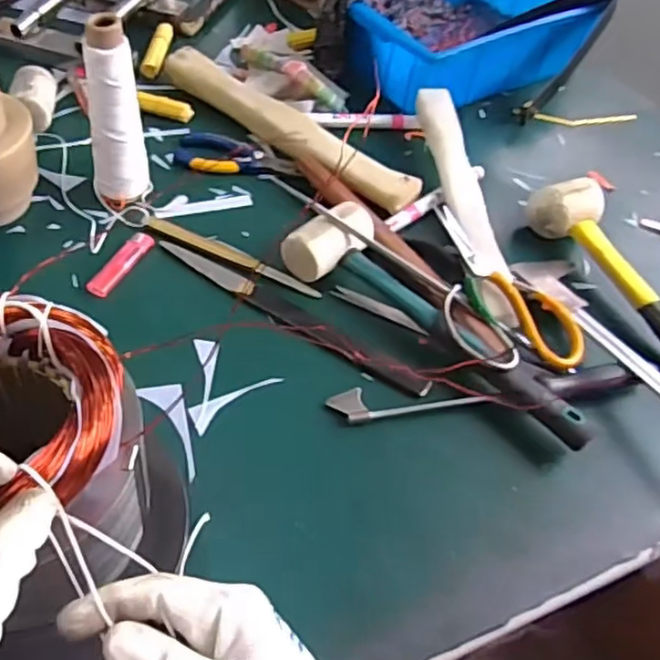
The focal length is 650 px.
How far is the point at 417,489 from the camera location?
0.497 meters

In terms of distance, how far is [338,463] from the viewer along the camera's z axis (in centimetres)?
49.5

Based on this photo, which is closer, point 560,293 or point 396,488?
point 396,488

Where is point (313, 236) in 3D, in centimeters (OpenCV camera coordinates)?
(-1.8, -8.0, 57.5)

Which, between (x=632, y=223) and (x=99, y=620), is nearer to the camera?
(x=99, y=620)

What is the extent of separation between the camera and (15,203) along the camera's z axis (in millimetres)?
579

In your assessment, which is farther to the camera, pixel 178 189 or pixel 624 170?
pixel 624 170

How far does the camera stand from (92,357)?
1.014ft

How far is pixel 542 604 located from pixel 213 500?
0.231 meters

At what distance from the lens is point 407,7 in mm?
887

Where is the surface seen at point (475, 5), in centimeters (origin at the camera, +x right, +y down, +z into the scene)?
(19.5, -45.8, 98.2)

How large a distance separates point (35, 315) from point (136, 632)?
163 millimetres

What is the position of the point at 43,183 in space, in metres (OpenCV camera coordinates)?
(-0.293, -0.149, 0.627)

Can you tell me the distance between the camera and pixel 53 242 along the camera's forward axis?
58.9cm

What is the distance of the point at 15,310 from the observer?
0.327m

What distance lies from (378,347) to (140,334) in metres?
0.201

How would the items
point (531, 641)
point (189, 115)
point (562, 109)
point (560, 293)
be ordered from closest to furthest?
point (560, 293) < point (189, 115) < point (562, 109) < point (531, 641)

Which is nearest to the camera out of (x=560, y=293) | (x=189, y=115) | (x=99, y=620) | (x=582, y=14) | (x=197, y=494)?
(x=99, y=620)

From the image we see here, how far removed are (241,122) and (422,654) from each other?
55.3 cm

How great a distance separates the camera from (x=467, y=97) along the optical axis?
80.3 centimetres

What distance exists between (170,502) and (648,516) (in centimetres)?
34.9

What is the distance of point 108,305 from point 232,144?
25.5 centimetres

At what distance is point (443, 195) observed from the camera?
0.682 meters
